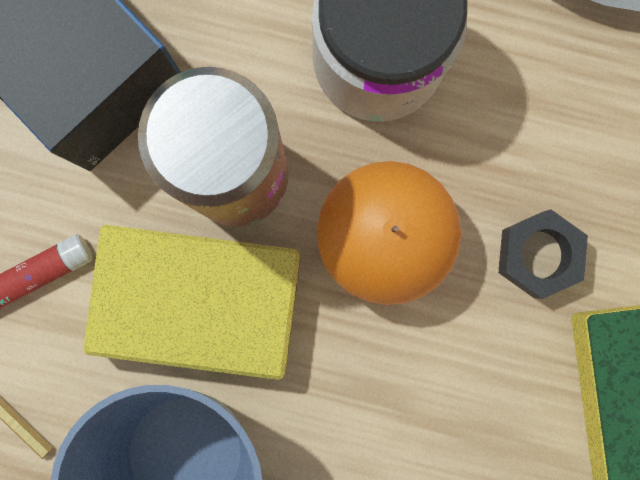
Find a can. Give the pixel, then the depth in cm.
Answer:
(215, 145), 34.9 cm

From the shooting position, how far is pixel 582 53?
1.597ft

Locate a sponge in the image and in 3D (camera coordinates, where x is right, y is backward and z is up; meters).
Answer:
[192, 302], at (-0.061, -0.449, -0.030)

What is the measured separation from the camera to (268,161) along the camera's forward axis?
0.351 meters

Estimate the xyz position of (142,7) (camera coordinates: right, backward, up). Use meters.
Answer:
(-0.092, -0.487, 0.121)

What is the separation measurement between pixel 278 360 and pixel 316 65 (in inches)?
5.63

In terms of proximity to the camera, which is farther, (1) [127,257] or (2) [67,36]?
(1) [127,257]

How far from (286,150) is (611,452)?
21.7cm

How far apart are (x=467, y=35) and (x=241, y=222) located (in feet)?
0.506

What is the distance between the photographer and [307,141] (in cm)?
48.4

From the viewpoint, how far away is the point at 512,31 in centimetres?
48.7

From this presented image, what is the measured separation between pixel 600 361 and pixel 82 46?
0.279 metres

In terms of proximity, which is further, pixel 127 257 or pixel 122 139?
pixel 122 139

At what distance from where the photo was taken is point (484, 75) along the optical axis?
0.486 meters

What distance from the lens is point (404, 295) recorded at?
1.422 feet

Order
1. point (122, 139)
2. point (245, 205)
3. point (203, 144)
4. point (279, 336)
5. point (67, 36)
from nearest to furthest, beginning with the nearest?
point (203, 144) → point (245, 205) → point (67, 36) → point (279, 336) → point (122, 139)

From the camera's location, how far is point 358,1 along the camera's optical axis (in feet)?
1.281

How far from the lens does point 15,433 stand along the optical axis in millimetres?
473

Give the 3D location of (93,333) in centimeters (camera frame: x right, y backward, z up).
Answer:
(-10.8, -44.9, -4.5)
